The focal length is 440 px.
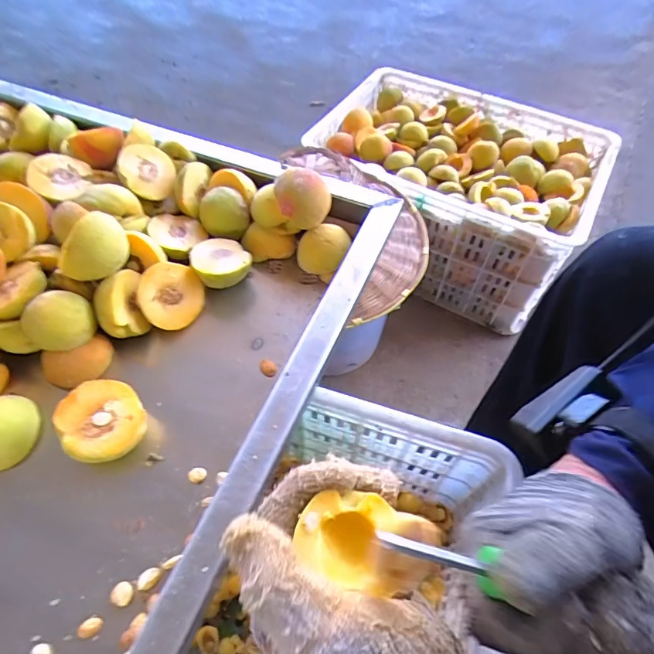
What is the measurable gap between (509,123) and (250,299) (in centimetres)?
84.2

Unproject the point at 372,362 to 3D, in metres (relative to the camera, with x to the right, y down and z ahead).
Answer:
(0.095, 0.074, 0.904)

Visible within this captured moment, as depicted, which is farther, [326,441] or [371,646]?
[326,441]

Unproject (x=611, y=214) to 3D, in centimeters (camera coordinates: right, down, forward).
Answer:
(78.6, -31.0, 121.2)

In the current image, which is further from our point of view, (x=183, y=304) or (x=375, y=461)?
(x=375, y=461)

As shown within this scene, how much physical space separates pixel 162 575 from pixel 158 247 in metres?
0.286

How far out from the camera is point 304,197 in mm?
432

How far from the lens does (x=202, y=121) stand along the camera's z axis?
134.2 centimetres

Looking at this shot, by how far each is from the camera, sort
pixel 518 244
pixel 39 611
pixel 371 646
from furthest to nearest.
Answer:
pixel 518 244 → pixel 39 611 → pixel 371 646

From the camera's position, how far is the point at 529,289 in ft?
2.699

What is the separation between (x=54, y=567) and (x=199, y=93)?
1.369 meters

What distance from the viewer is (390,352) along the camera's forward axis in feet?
3.017

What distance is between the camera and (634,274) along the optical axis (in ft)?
1.264

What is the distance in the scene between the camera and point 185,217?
1.590 ft

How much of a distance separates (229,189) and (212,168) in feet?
0.209

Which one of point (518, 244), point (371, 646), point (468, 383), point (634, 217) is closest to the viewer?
point (371, 646)

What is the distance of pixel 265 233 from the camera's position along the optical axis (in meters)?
0.465

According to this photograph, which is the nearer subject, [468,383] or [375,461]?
[375,461]

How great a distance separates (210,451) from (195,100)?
128.7 cm

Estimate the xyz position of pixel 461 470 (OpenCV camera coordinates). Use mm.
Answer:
(171, 182, 557)

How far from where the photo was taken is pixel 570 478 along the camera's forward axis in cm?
25.5

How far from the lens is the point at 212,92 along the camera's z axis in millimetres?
1351

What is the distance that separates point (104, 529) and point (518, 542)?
0.949ft
